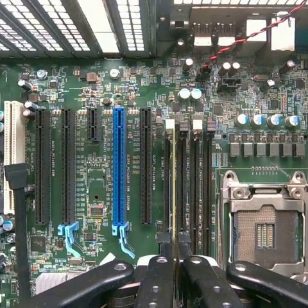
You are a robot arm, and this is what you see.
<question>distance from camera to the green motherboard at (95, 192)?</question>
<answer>About 8.0 in.</answer>
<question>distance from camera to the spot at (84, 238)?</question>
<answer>About 8.0 in.</answer>
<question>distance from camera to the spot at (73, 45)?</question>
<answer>About 7.3 in.</answer>
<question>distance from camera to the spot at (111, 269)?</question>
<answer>About 3.9 in.</answer>
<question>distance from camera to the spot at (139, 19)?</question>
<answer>About 5.9 in.</answer>
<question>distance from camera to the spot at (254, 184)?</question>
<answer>About 7.9 in.</answer>
